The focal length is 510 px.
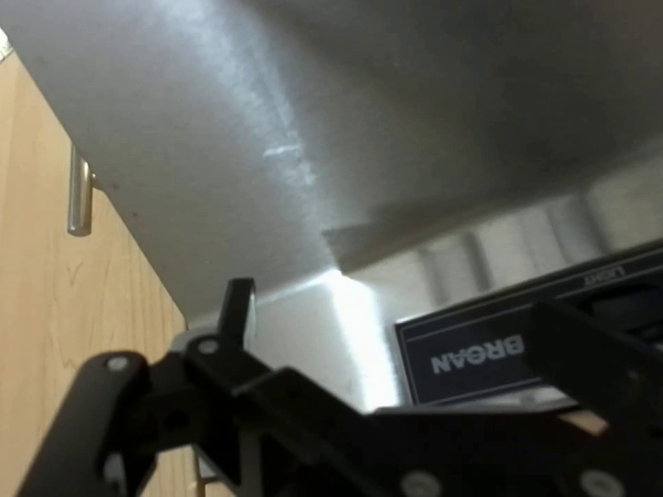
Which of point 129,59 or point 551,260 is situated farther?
point 551,260

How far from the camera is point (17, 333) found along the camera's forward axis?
303 millimetres

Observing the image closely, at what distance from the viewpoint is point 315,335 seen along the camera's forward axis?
7.70 inches

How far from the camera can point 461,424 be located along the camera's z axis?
0.095 metres

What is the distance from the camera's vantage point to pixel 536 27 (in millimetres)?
132

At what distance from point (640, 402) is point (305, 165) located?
0.108 meters

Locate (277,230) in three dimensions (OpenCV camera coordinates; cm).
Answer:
(-2.0, -0.6, 18.4)

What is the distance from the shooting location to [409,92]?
5.69 inches

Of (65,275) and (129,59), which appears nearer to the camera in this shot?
(129,59)

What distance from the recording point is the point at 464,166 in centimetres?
16.3

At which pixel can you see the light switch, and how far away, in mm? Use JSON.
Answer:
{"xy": [633, 305], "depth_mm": 149}

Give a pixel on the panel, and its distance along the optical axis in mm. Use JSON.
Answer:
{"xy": [462, 362], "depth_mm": 168}

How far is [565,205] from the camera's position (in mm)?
167

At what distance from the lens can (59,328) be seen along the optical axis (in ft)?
0.927

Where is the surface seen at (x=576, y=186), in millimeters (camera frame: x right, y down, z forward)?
(77, -20, 165)

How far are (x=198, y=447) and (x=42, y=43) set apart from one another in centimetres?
11.1

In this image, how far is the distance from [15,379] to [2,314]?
0.054 m

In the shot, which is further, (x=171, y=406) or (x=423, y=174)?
(x=423, y=174)

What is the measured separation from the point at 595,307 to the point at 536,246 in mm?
26
